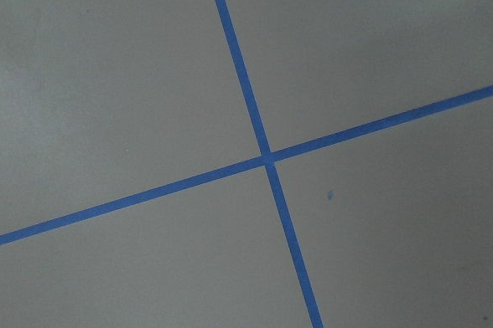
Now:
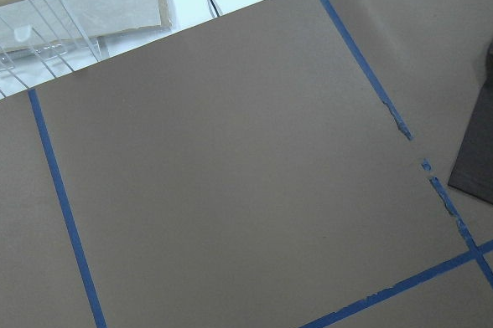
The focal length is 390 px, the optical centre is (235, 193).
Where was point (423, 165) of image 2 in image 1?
out of view
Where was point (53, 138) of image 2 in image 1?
out of view
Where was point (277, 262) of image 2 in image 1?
[441, 27]
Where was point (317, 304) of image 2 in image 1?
[481, 75]
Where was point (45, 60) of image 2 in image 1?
out of view
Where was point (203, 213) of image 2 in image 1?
out of view
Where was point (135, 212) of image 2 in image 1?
out of view
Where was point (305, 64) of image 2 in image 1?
out of view
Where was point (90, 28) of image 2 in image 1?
out of view
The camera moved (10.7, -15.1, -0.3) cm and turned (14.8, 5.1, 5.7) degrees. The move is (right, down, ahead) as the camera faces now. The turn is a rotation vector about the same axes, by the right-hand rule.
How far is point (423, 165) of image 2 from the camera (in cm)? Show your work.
In image 1: out of view, so can't triangulate
Estimated depth ≈ 45.4 cm
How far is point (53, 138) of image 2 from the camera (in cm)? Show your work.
In image 1: out of view, so can't triangulate
Estimated depth ≈ 48.1 cm
